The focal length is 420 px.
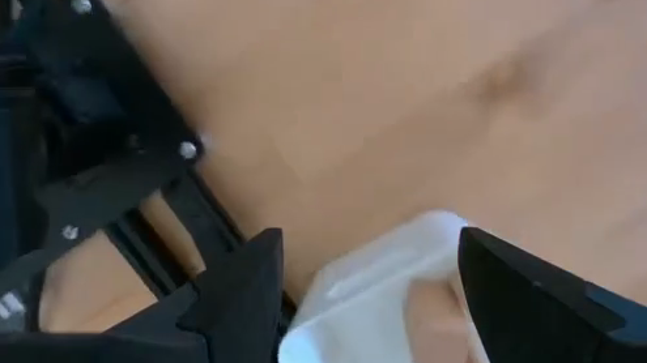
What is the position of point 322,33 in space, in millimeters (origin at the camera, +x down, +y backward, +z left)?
(-96, -274, 1)

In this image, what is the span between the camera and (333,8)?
269mm

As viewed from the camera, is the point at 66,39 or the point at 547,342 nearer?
the point at 547,342

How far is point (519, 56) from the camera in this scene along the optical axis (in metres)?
0.27

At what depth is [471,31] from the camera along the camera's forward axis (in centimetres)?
27.1

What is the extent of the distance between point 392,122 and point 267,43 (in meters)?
0.10

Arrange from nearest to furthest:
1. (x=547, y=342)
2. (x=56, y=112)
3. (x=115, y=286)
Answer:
(x=547, y=342) → (x=56, y=112) → (x=115, y=286)

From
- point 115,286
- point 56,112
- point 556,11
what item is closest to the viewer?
point 56,112

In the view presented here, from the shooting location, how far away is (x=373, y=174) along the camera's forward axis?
30.3 cm

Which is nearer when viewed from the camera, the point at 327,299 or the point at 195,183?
the point at 327,299

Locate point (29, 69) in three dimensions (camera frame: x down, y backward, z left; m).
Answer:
(-0.065, -0.242, 0.170)

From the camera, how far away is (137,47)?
0.28m

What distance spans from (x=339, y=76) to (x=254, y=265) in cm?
21.9

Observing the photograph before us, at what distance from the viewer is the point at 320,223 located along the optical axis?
1.035ft

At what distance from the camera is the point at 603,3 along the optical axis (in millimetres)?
262

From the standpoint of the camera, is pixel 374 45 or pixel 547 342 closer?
pixel 547 342

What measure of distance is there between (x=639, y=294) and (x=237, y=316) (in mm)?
374

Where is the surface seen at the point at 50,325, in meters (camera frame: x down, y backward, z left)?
(0.117, -0.341, 0.221)

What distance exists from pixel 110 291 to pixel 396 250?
0.733 feet

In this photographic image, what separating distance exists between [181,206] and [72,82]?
104 millimetres

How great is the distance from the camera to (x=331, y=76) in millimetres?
282

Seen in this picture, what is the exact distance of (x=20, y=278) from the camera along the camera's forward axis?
31.0 centimetres

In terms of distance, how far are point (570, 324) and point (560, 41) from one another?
265 millimetres
